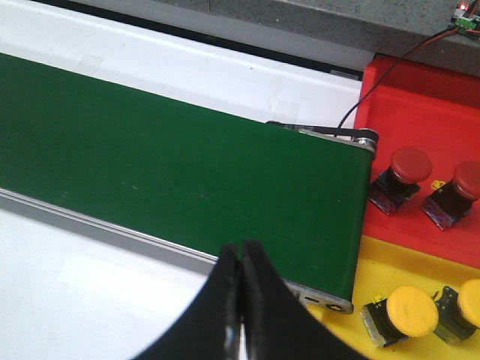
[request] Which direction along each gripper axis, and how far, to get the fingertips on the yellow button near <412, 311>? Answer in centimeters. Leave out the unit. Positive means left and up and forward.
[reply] -12.8, -12.6, 12.8
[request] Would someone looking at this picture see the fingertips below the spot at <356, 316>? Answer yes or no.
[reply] No.
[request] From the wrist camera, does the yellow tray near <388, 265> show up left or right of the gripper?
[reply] right
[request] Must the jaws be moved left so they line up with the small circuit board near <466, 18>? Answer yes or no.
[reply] No.
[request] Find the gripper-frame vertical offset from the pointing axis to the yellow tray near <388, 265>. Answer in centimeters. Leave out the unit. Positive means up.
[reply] -14.8
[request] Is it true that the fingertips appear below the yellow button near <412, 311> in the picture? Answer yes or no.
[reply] No.
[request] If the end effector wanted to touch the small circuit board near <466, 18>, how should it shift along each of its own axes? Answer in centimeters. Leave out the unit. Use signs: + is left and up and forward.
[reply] -24.5, 8.5, 34.4
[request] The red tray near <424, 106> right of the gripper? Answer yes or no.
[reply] Yes.
